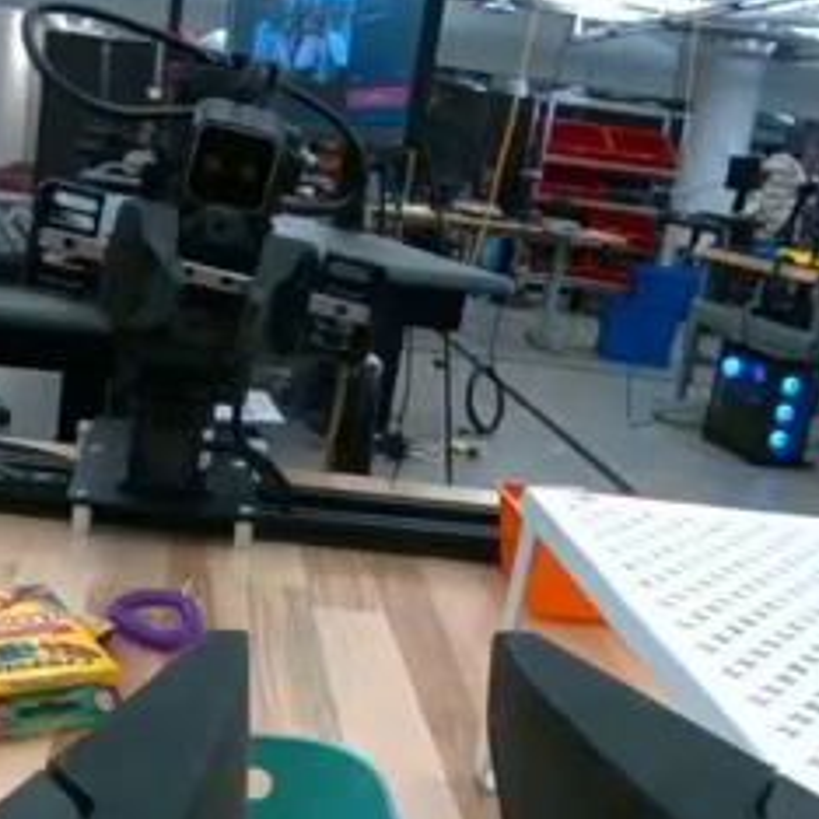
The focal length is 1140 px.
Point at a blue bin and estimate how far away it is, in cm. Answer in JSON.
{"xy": [649, 316], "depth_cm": 535.5}
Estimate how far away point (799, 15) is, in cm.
500.0
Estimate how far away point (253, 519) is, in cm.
76.6
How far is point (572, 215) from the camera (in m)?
5.191
